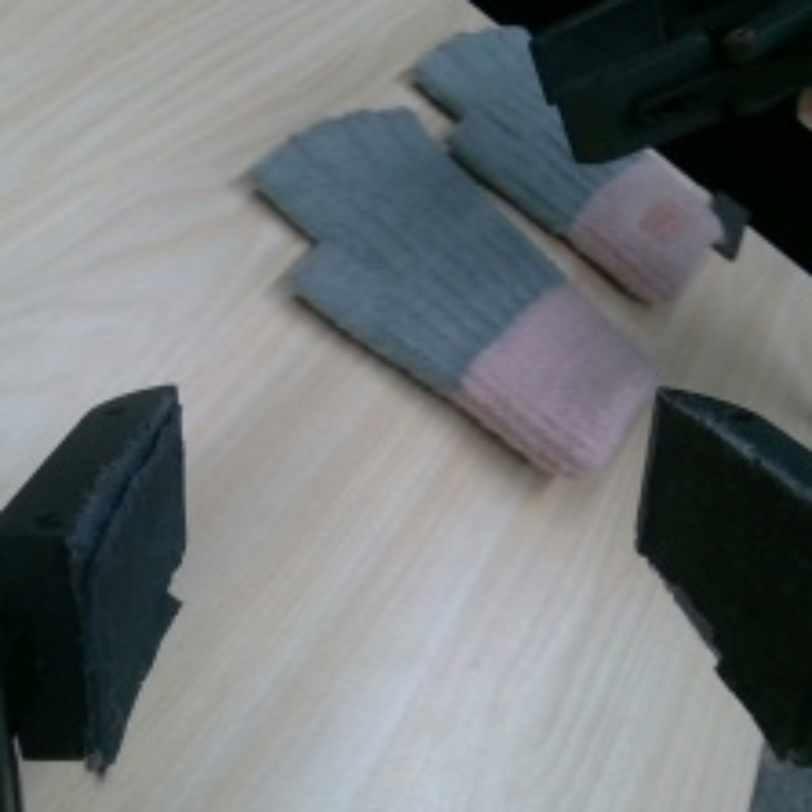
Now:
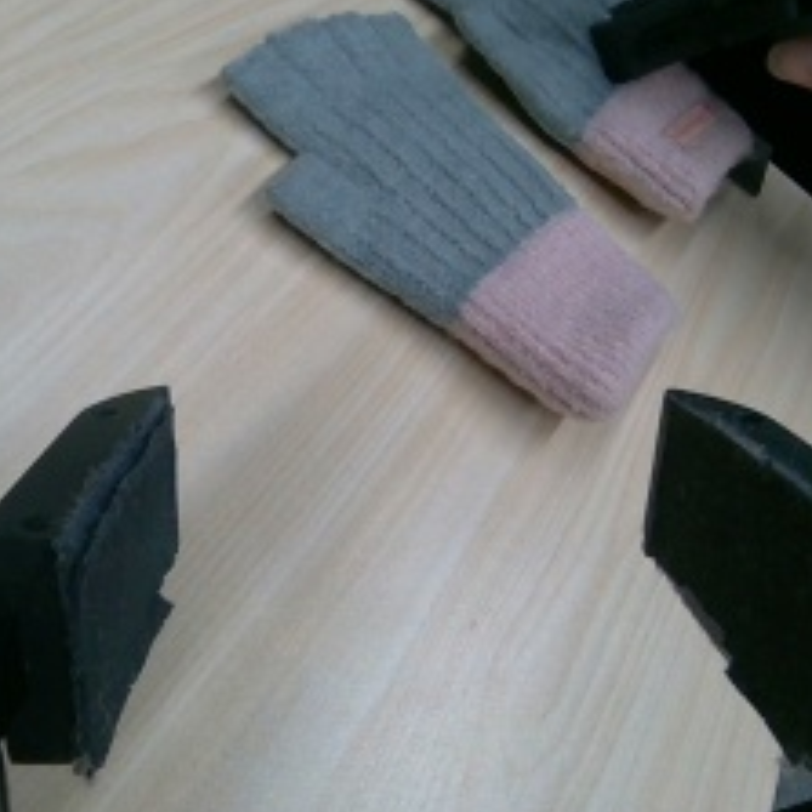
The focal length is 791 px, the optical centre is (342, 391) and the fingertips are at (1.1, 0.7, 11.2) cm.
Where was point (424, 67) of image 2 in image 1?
[429, 157]
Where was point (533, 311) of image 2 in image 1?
[526, 382]
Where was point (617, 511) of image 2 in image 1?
[604, 558]
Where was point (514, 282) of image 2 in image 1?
[509, 355]
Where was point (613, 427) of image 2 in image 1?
[599, 483]
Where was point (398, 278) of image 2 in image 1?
[407, 354]
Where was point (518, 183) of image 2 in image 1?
[513, 263]
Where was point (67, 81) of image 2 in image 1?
[117, 185]
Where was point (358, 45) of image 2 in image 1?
[370, 140]
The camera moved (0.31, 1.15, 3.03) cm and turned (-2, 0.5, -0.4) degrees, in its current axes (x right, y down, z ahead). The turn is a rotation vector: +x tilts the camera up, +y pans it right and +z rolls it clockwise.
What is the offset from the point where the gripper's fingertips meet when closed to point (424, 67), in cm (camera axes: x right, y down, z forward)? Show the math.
Match in image 1: (429, 157)
Lens distortion: small
With the camera's turn undone = (429, 157) rotated by (2, -0.5, 0.4) degrees = (425, 127)
Shift in y = 127 − 67 = 60 px
Pixels from centre = 127 − 391 = -264 px
Depth = (focal length × move down − pixels from centre × move ahead) / shift = (791 × 1.15 − (-264) × 3.03) / 60 = (909.65 − (-799.92)) / 60 = 1709.57 / 60 = 28.5 cm
Right of the camera = (x − centre x) × depth / focal length = (424 − 342) × 28.5 / 791 = 3.0 cm
Down from the camera = (y − centre y) × depth / focal length = (67 − 391) × 28.5 / 791 = -11.7 cm
Offset = (right, down, depth) − fingertips = (3.0, -11.7, 28.5) − (1.1, 0.7, 11.2) = (1.9, -12.4, 17.3) cm
Is that point where the fingertips would close? no
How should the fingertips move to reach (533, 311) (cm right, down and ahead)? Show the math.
Match in image 1: (526, 382)
Lens distortion: small
With the camera's turn undone = (526, 382) rotated by (2, -0.5, 0.4) degrees = (519, 356)
Shift in y = 356 − 311 = 45 px
Pixels from centre = 356 − 391 = -35 px
Depth = (focal length × move down − pixels from centre × move ahead) / shift = (791 × 1.15 − (-35) × 3.03) / 45 = (909.65 − (-106.05)) / 45 = 1015.7 / 45 = 22.6 cm
Right of the camera = (x − centre x) × depth / focal length = (533 − 342) × 22.6 / 791 = 5.5 cm
Down from the camera = (y − centre y) × depth / focal length = (311 − 391) × 22.6 / 791 = -2.3 cm
Offset = (right, down, depth) − fingertips = (5.5, -2.3, 22.6) − (1.1, 0.7, 11.2) = (4.4, -3.0, 11.4) cm
Is that point where the fingertips would close? no
